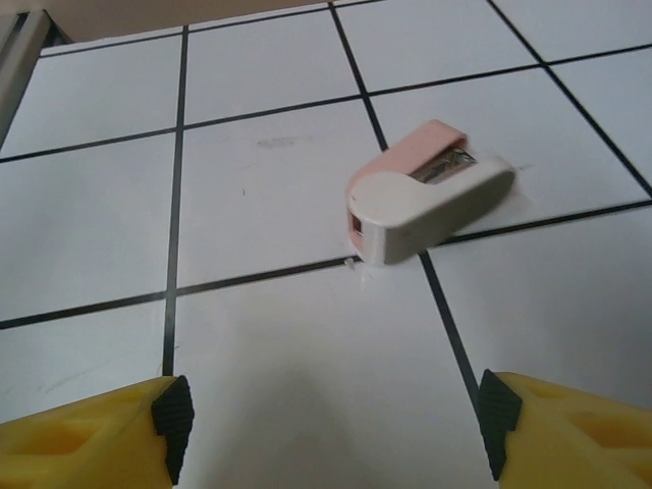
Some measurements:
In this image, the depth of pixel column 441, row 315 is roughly 5.7 in.
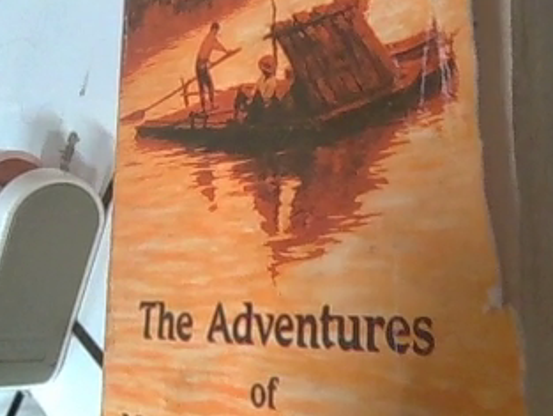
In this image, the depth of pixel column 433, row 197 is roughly 4.3 in.
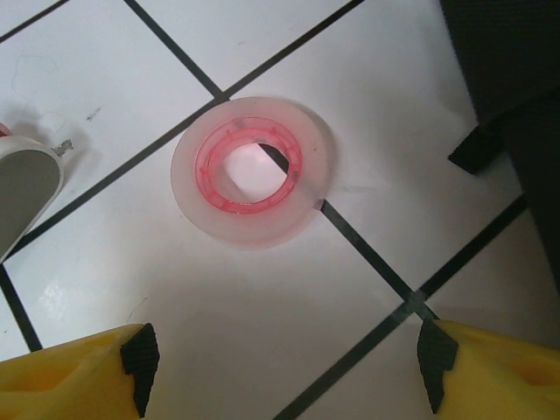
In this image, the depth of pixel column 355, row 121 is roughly 4.9 in.
